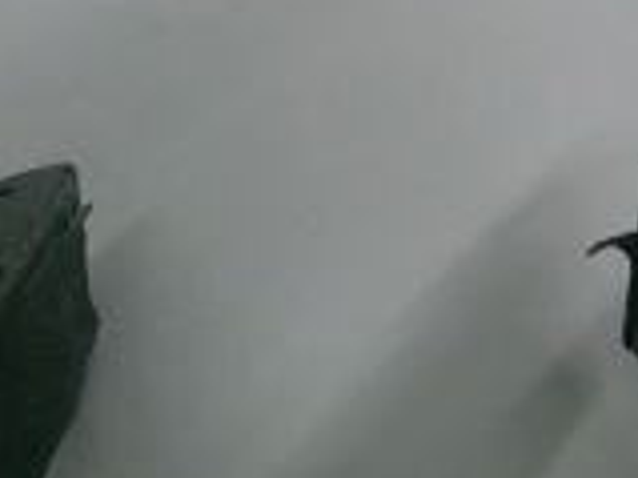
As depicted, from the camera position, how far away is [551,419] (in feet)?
0.356

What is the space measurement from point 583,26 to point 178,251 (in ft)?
0.222

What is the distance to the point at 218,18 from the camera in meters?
0.119

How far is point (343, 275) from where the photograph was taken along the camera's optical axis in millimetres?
110

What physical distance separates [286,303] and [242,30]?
0.039 meters

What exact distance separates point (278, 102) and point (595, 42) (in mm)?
48

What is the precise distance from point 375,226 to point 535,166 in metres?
0.025

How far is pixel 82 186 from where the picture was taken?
0.109 m

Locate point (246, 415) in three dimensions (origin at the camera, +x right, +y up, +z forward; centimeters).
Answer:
(-0.9, -2.1, 10.3)

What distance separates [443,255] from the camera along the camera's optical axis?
11.3cm

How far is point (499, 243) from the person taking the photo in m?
0.115

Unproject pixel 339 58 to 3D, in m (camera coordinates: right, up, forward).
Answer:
(0.003, 0.025, 0.120)

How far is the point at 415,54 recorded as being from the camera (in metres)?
0.122

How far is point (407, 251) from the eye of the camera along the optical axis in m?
0.113

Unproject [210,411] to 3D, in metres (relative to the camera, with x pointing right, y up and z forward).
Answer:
(-0.013, -0.020, 0.103)

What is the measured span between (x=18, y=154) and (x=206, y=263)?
0.028m

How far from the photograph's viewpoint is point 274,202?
0.367ft
